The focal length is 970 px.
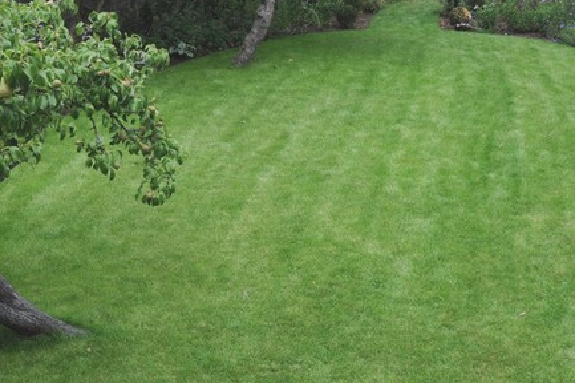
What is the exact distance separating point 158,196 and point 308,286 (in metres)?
1.12

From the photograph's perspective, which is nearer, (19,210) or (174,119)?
(19,210)

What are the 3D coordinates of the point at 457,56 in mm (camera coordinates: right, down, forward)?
(1894, -1504, 10824)

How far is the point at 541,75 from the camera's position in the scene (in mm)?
10044

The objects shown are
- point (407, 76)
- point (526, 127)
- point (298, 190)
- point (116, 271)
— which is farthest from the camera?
point (407, 76)

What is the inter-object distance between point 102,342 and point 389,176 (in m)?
2.99

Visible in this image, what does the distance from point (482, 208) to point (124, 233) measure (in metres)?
2.47

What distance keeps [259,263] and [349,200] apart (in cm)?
119

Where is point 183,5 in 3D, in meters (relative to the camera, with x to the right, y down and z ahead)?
(-1.28, -2.29, 11.90)

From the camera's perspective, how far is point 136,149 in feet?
15.8

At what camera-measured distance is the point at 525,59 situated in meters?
10.7

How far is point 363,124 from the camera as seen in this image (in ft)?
28.1

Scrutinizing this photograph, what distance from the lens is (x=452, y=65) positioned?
1042cm

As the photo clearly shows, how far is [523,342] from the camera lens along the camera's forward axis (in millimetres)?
5040

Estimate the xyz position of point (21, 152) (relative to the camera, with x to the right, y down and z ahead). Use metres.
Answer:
(-1.09, -0.16, 3.94)

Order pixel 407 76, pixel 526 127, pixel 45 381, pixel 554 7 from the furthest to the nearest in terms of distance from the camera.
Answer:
pixel 554 7 > pixel 407 76 > pixel 526 127 > pixel 45 381

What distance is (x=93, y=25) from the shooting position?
15.7ft

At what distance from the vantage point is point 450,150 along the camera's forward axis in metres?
7.90

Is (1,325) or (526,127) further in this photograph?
(526,127)

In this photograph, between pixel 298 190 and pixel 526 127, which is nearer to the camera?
pixel 298 190

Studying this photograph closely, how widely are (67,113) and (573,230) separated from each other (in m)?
3.59

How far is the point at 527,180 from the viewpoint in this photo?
285 inches

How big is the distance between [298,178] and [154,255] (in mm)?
1617
